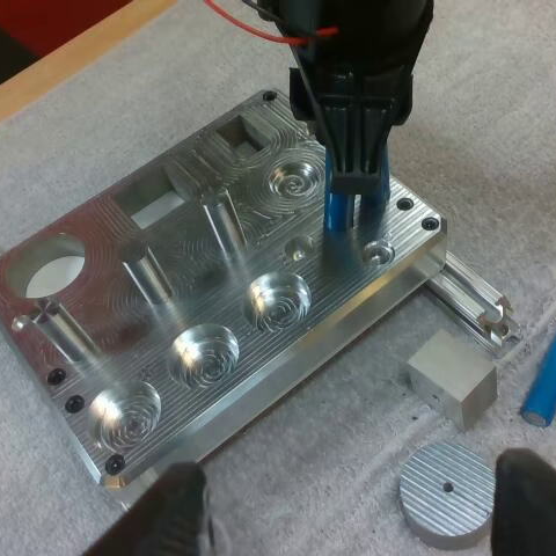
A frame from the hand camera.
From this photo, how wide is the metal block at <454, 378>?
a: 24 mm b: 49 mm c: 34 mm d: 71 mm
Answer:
c
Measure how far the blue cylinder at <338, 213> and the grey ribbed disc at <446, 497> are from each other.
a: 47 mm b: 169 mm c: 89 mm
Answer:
b
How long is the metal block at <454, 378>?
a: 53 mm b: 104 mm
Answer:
a
